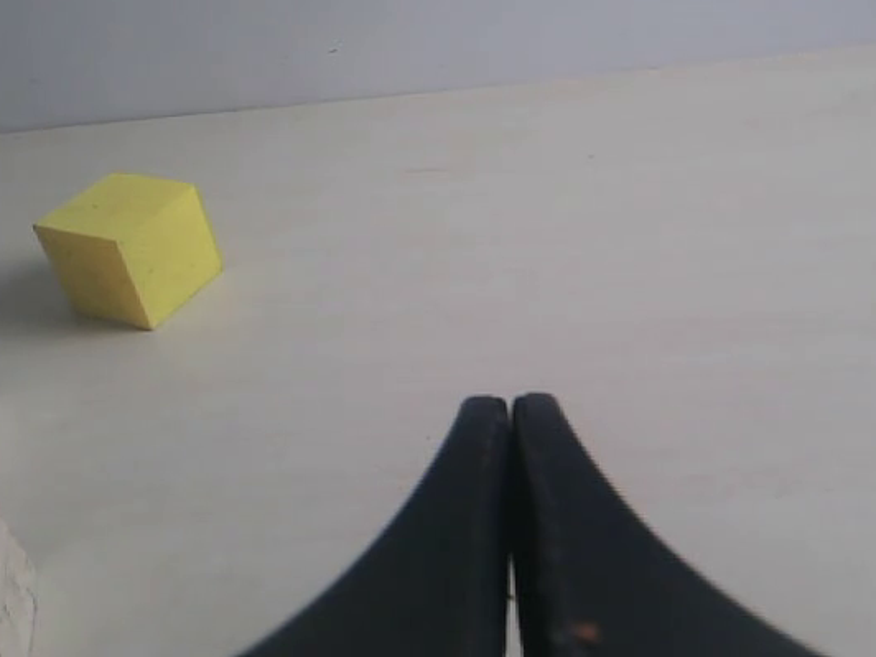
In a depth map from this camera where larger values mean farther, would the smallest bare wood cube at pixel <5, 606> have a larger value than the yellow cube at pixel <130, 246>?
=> No.
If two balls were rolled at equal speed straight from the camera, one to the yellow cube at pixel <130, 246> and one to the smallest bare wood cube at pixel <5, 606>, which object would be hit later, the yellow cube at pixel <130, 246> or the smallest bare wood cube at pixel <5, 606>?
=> The yellow cube.
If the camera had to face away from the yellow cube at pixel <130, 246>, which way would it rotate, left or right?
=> Right.
